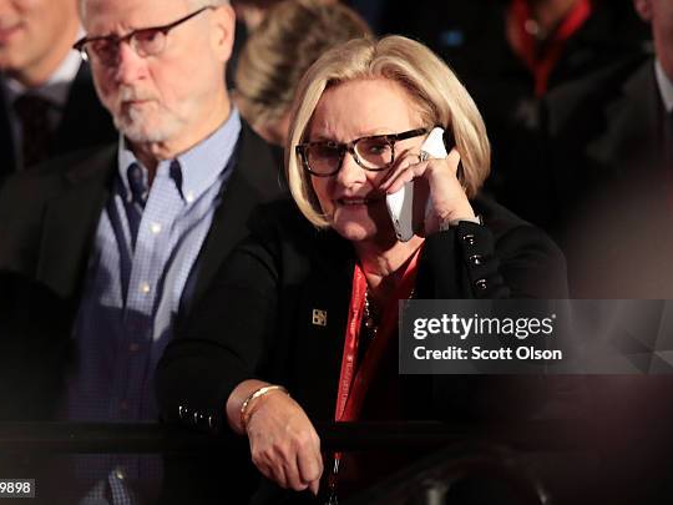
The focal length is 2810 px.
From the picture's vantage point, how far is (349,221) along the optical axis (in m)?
5.75

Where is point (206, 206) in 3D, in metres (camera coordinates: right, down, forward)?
(-0.32, -0.11, 6.99)

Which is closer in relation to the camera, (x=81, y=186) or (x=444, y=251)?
(x=444, y=251)

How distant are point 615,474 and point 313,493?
30.2 inches

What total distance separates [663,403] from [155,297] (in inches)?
86.4

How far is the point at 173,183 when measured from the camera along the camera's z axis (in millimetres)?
7026

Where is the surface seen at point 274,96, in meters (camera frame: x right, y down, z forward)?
(-0.18, -0.45, 8.12)

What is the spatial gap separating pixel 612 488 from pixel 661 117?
10.3ft

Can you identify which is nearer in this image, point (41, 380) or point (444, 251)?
point (444, 251)

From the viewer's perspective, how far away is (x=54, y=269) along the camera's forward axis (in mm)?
7120

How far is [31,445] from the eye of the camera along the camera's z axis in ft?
16.7

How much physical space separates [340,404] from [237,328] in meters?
0.30

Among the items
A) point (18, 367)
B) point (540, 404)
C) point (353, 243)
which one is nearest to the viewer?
point (540, 404)

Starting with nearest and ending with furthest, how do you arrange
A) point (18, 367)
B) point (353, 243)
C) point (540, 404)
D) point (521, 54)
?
point (540, 404) < point (353, 243) < point (18, 367) < point (521, 54)

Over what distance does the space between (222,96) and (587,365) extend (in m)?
2.36

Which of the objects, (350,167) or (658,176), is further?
(658,176)

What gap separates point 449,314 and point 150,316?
170 cm

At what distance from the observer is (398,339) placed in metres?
5.61

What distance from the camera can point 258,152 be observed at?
716 cm

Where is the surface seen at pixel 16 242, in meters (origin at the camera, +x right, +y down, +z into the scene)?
(-0.84, -0.03, 7.37)

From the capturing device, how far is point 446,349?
5192 mm

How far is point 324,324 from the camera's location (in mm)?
5777

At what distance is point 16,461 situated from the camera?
5499 mm
